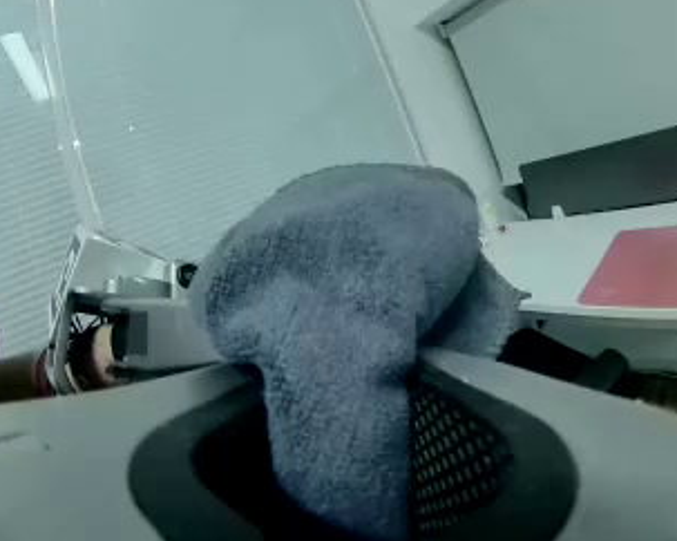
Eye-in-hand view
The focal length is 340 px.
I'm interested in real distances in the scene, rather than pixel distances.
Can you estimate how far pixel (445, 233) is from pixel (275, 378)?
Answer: 6.3 cm
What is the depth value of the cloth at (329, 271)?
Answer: 9.2 cm
